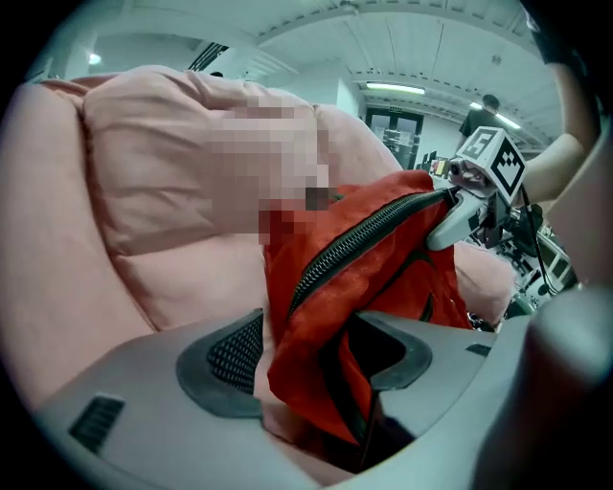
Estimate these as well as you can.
Input: From the camera, how far is the red fabric at pixel [316, 336]? Use cm. Reply in plain English.
Output: Roughly 7.5cm.
Input: depth from camera for the surface at [412, 148]
Use cm. Reply in plain English.
Output: It's 346.1cm away.
Input: How far would I have to move to get from the surface at [397, 125] to the red fabric at pixel [316, 336] in a straight line? Use cm. Reply in plain English.
Output: Looks like 576.6cm.
Input: camera to the surface at [201, 175] distance pls
Use cm. Reply in plain English.
Output: Depth: 10.9cm.
Input: Depth reading at the surface at [253, 122]? Use cm. Reply in plain English.
Output: It's 14.0cm away.
